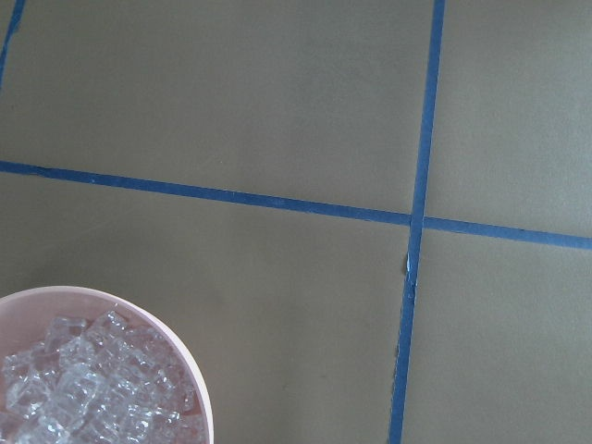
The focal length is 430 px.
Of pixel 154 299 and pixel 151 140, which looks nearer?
pixel 154 299

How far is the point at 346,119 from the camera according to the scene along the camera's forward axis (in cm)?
38.9

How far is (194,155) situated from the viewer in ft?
1.271

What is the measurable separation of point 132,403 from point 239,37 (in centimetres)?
32.7

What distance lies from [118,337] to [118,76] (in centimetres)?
23.9

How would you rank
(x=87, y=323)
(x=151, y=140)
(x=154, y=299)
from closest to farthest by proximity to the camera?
(x=87, y=323) → (x=154, y=299) → (x=151, y=140)

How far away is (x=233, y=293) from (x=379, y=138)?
0.189 m

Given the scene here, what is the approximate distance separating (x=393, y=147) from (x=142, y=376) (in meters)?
0.278

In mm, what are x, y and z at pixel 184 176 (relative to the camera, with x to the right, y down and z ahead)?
(-101, -40, 385)

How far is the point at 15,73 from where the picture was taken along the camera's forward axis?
0.406 metres

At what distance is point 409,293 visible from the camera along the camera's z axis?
36.2 cm

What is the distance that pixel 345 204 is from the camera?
0.376 meters

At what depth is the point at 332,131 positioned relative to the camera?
387mm

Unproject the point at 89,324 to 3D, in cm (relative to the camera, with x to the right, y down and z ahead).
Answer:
(-16.1, 8.0, 33.0)

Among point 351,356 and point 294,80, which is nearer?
point 351,356

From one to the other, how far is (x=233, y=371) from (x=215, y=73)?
0.878ft

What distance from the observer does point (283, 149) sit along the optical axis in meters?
0.386

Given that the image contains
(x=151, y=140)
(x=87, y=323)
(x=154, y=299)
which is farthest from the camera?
(x=151, y=140)

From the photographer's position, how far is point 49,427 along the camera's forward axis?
299 mm

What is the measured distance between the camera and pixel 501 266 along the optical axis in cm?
36.4

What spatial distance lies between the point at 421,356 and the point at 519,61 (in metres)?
0.281

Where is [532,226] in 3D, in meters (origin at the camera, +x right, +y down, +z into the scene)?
(0.203, 0.005, 0.369)
